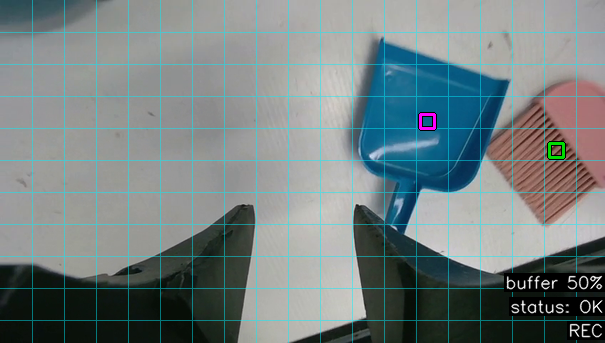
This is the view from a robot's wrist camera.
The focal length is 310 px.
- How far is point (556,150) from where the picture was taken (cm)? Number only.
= 30.0
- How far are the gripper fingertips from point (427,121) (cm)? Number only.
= 18.7
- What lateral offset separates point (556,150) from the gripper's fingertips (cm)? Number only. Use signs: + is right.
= 24.0
